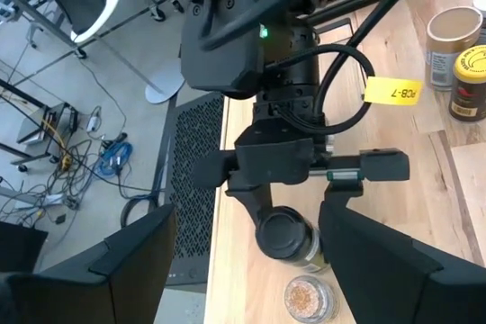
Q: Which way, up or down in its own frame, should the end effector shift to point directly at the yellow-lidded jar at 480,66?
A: up
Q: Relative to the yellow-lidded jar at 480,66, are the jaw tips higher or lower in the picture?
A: lower
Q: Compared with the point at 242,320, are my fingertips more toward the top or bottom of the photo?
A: top
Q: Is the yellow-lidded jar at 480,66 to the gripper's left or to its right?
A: right
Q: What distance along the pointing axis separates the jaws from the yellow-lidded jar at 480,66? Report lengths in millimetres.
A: 269 mm
